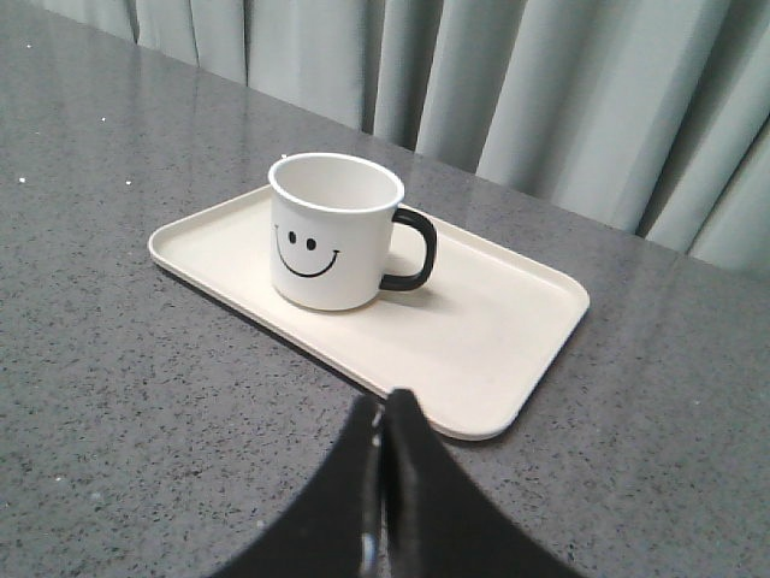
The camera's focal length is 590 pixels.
Operator: Can the hand, opened 5.9 cm, get around the mug? (Y/N)
Robot: N
